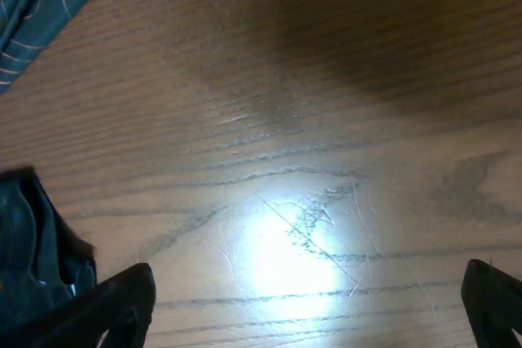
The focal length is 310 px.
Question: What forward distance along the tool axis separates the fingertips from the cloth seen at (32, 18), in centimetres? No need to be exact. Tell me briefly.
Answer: Around 11 cm forward.

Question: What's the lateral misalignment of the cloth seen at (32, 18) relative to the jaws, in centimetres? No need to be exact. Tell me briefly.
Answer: 14 cm left or so.

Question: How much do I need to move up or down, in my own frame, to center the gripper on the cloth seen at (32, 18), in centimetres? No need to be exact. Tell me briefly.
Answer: Looks like 8 cm up.

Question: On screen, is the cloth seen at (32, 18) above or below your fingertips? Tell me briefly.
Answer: In the photo, the cloth seen at (32, 18) is above the fingertips.

